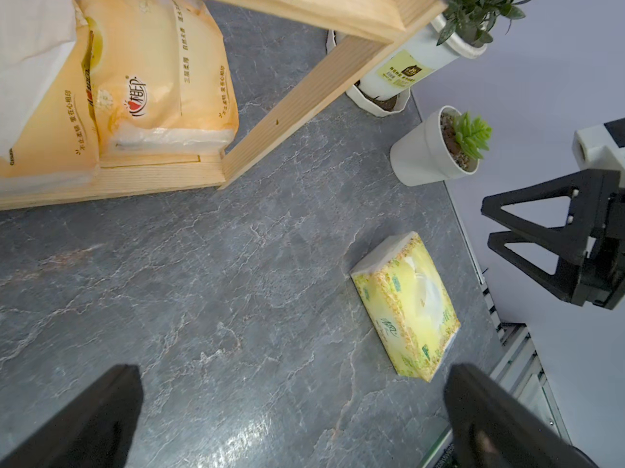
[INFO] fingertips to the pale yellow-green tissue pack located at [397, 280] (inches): 11
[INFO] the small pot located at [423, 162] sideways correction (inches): right by 7
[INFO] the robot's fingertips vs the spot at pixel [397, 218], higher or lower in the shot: lower
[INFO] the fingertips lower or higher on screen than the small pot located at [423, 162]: lower
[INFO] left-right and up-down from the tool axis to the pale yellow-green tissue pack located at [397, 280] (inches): right by 5 and down by 5
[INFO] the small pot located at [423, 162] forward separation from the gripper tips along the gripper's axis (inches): 13
